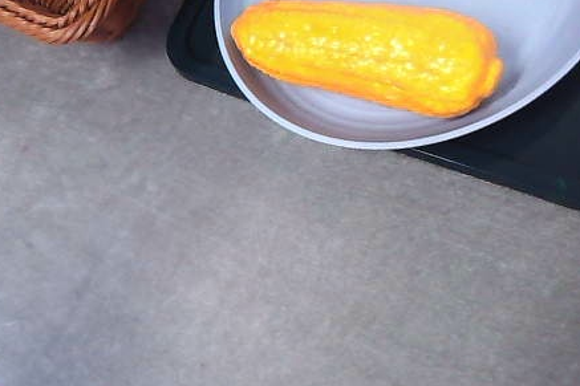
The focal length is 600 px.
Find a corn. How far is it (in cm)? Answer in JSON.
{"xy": [426, 61], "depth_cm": 27.2}
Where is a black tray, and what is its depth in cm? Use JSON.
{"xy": [554, 151], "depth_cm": 28.5}
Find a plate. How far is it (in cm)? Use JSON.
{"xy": [547, 4], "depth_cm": 29.8}
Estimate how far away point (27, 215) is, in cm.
39.5
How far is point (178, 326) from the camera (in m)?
0.338
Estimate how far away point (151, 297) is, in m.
0.348
